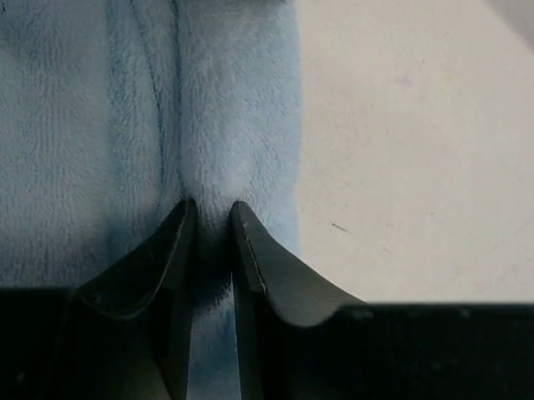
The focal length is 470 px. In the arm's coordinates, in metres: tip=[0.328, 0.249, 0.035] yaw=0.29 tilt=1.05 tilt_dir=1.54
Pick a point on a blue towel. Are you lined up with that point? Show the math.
Blue towel: at (45, 76)
Spot straight below the gripper: (212, 213)
Gap right in the image ≈ -0.050 m
Gap up in the image ≈ 0.041 m
Image right, in the arm's axes = (cos(yaw), sin(yaw)) = (cos(0.29), sin(0.29)) = (0.958, 0.286)
Image up, in the arm's axes = (-sin(yaw), cos(yaw)) = (-0.286, 0.958)
Move = gap right · image right + gap up · image up = -0.050 · (0.958, 0.286) + 0.041 · (-0.286, 0.958) = (-0.060, 0.025) m
Target = tip + move = (0.328, 0.249) + (-0.060, 0.025) = (0.268, 0.274) m
Distance to move = √((-0.060)² + 0.025²) = 0.065 m
Lined up (within 0.02 m)? 0.065 ≥ 0.02, so no
